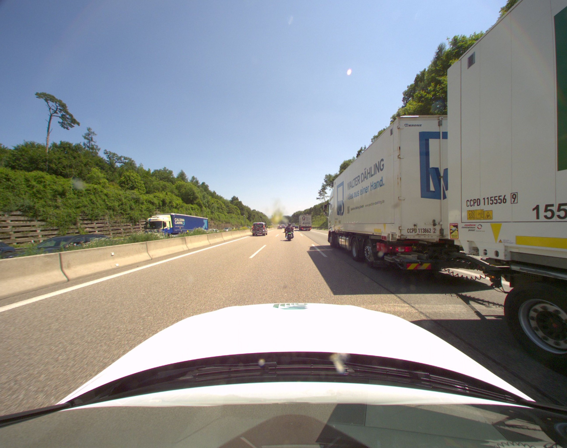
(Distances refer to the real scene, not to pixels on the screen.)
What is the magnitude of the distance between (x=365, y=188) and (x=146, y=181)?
294ft

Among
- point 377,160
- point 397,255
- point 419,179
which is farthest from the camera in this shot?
point 377,160

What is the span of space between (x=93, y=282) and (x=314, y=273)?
6209mm

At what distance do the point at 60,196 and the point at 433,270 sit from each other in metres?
41.2

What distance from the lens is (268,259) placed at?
9.06 metres

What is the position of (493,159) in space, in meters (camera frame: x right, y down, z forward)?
(2.63, -0.80, 2.71)

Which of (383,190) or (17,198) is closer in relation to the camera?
(383,190)

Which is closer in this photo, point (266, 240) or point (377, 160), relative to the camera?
point (377, 160)

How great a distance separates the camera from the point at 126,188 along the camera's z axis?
46.9m

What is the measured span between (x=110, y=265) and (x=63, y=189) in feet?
106

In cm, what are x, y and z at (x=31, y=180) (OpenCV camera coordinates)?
(-3065, -495, 2542)

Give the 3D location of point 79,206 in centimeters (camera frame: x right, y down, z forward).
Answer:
(-2943, -231, 3007)

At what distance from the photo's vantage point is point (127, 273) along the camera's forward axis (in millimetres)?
6813

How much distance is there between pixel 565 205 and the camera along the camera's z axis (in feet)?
6.60

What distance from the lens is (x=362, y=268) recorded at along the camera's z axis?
712 centimetres

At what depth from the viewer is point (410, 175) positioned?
4.55 metres

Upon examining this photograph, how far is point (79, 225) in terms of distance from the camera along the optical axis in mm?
29572

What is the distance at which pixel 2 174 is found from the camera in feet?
74.7

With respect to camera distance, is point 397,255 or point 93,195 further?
point 93,195

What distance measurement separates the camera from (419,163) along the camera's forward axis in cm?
443

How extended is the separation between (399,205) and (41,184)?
130 ft

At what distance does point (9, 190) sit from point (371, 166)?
36.5 meters

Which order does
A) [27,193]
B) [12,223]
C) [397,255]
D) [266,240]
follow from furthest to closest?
[27,193]
[12,223]
[266,240]
[397,255]
